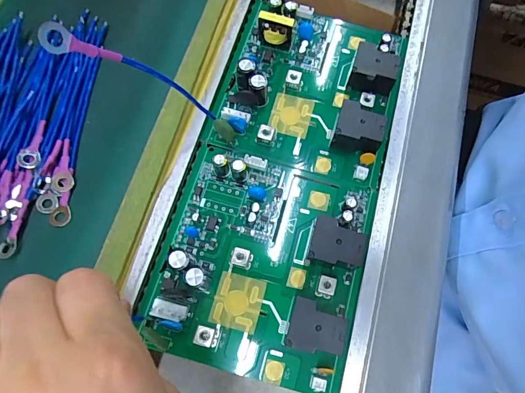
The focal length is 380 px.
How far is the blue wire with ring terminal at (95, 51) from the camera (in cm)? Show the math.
Edges: (37, 31), (216, 118)
Real span ≈ 10.2 cm
Span in the image = sqrt((216 - 37)^2 + (118 - 31)^2) = 199 px
Distance = focal length * real span / span in the image = 380 * 10.2 / 199 = 19.5 cm
